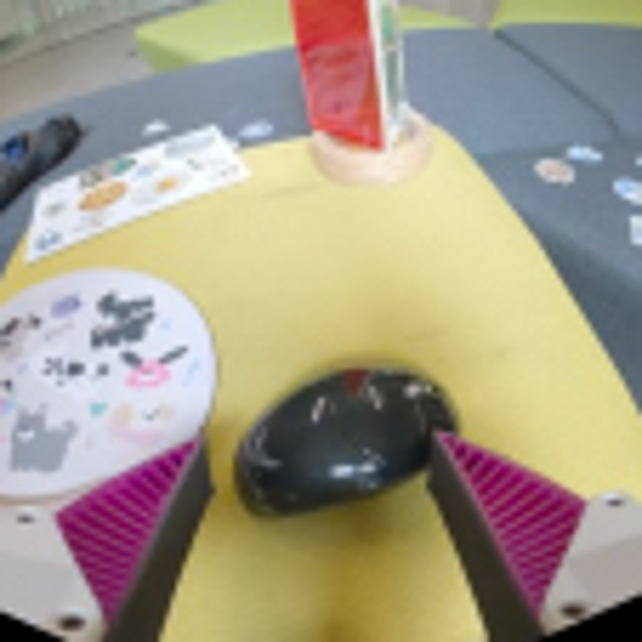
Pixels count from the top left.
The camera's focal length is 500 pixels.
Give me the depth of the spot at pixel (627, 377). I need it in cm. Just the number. 38.7
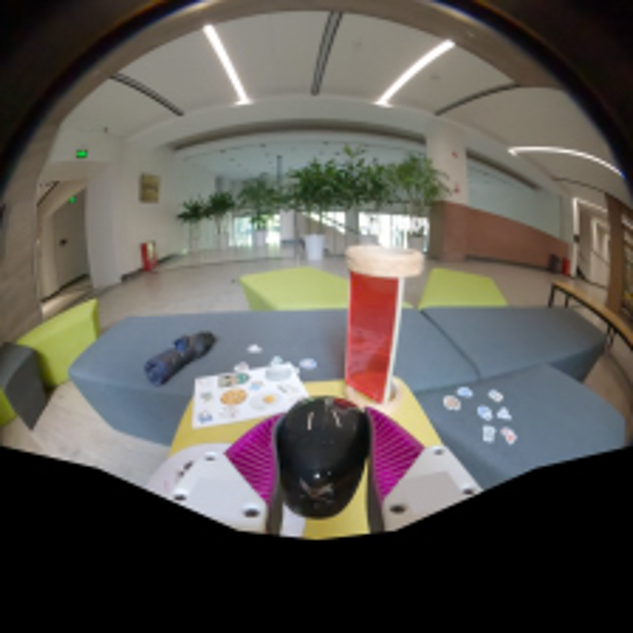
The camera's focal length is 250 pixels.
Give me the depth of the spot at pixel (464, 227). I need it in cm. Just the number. 411.7
